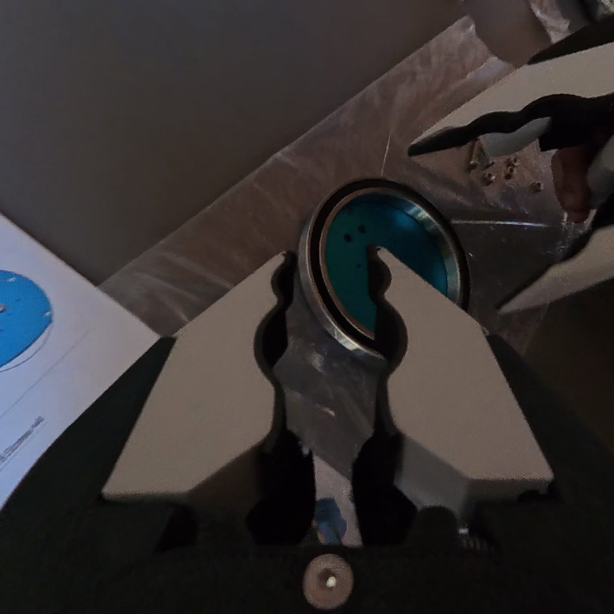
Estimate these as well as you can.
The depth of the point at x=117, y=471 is 69 mm.
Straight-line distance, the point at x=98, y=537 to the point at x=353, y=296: 151 mm.
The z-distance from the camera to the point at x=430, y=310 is 100 mm.
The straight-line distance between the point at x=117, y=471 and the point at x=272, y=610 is 34 mm.
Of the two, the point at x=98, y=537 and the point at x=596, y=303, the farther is the point at x=596, y=303.
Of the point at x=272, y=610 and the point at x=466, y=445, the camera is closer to the point at x=272, y=610.
